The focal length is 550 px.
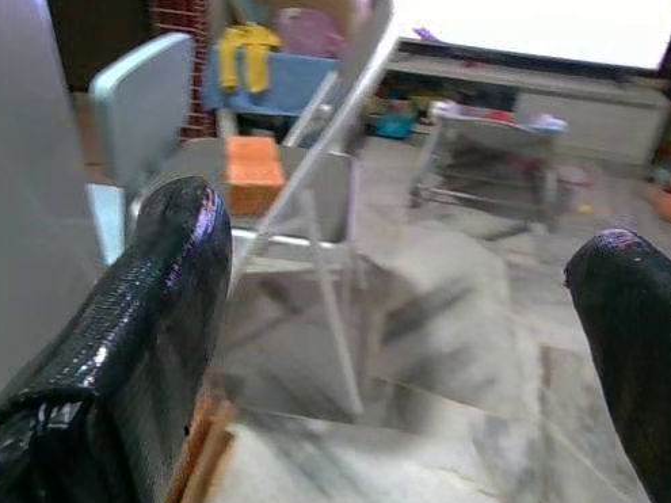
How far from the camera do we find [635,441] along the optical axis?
83 millimetres

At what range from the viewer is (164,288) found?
0.071 metres

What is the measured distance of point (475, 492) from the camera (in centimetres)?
95.1

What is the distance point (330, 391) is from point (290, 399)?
0.261 feet

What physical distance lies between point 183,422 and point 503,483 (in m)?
1.025

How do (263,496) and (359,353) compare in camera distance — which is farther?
(359,353)

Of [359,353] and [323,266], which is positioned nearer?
[323,266]

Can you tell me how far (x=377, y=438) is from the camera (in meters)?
1.023

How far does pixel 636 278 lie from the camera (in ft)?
0.269

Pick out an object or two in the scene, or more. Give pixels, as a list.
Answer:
- chair (313,140)

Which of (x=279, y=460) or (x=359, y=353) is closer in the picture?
(x=279, y=460)

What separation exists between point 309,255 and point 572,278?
2.593 feet

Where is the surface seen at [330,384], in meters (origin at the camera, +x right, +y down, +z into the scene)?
(-0.010, 0.266, 1.118)

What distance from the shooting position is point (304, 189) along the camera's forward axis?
81.9 cm

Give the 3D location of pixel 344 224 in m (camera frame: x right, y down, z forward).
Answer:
(0.017, -0.047, 0.924)

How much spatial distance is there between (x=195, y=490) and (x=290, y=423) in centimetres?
21.7

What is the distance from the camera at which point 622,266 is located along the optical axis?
0.282 ft

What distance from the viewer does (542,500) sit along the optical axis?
94.9 centimetres
